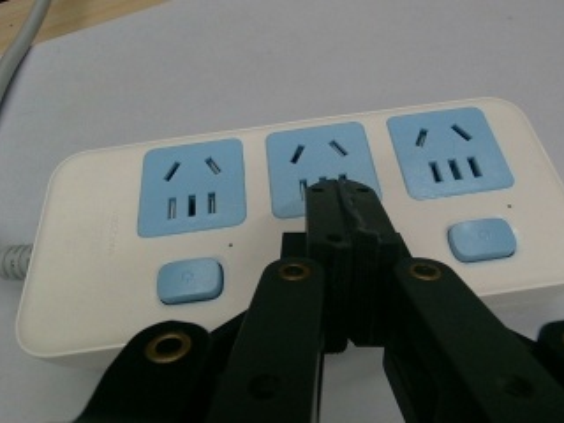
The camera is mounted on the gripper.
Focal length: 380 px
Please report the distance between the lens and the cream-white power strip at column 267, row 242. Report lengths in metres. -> 0.113 m
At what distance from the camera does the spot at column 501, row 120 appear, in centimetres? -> 12.5 cm
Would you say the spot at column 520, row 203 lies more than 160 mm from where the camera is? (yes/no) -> No
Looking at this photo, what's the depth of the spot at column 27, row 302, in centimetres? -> 11.4 cm
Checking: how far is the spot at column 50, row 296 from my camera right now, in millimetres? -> 114 mm
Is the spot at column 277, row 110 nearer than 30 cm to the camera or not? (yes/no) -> Yes
